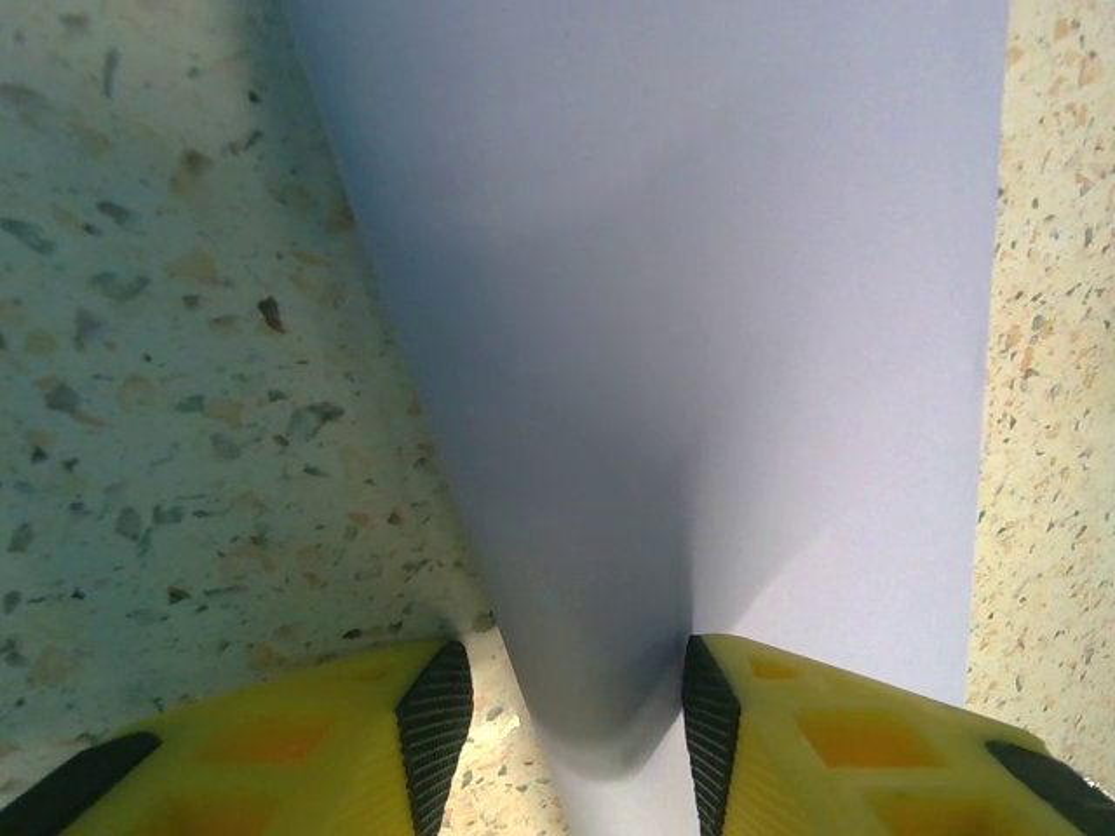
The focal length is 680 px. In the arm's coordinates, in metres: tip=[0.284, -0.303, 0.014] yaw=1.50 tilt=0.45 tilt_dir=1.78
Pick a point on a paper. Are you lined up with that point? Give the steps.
Paper: pixel (680, 239)
Where the gripper would land: (560, 656)
Offset right in the image ≈ 0.015 m
Offset up in the image ≈ 0.055 m
Image right, in the arm's axes = (cos(yaw), sin(yaw)) = (cos(1.50), sin(1.50)) = (0.071, 0.997)
Image up, in the arm's axes = (-sin(yaw), cos(yaw)) = (-0.997, 0.071)
Move = offset right × image right + offset up × image up = 0.015 × (0.071, 0.997) + 0.055 × (-0.997, 0.071) = (-0.054, 0.019) m
Goal = tip + move = (0.284, -0.303) + (-0.054, 0.019) = (0.230, -0.284) m
Length of the move = √((-0.054)² + 0.019²) = 0.057 m
Lined up (within 0.02 m)? 0.057 ≥ 0.02, so no
